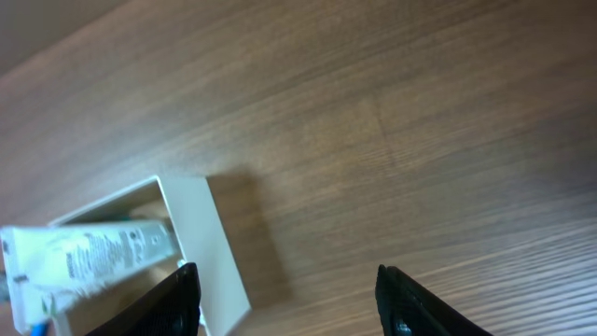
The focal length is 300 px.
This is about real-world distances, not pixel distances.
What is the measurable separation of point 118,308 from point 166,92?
312mm

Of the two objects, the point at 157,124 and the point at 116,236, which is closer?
the point at 116,236

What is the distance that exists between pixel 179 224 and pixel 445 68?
1.147ft

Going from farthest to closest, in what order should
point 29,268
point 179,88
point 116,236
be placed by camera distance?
point 179,88
point 116,236
point 29,268

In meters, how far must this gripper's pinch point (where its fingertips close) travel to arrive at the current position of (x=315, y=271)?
0.300

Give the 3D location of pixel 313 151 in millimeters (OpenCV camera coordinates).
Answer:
(24, -20, 386)

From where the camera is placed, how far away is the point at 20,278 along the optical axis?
0.215 m

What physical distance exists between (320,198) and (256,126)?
0.128m

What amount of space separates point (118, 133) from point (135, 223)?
211 mm

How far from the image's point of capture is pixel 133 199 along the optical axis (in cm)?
37.3

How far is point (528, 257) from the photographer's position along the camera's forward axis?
32.7cm

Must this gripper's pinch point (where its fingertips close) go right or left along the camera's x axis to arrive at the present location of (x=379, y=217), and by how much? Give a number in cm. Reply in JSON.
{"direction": "right", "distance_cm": 10.1}

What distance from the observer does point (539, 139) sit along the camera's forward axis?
330 millimetres

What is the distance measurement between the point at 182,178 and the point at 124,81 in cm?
21.3

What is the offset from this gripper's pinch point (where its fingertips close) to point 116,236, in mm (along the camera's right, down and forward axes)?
(-163, 28, 178)

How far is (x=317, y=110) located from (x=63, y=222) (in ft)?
1.086

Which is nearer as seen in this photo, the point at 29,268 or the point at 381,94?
the point at 29,268

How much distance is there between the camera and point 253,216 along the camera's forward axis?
15.74 inches

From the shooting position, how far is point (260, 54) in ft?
1.339

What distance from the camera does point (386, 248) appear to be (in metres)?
0.361

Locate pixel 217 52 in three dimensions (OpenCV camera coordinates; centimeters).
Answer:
(-10.9, -16.0, 42.2)

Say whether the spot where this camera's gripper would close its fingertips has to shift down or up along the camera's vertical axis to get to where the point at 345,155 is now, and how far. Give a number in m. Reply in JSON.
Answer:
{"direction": "up", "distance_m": 0.050}

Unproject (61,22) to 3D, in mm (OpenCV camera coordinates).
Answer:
(-364, -224, 465)

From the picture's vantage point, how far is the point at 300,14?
398mm

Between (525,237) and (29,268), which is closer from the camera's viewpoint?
(29,268)

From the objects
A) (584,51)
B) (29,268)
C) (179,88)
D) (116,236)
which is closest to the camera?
(29,268)

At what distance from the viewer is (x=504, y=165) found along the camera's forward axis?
33.7 centimetres
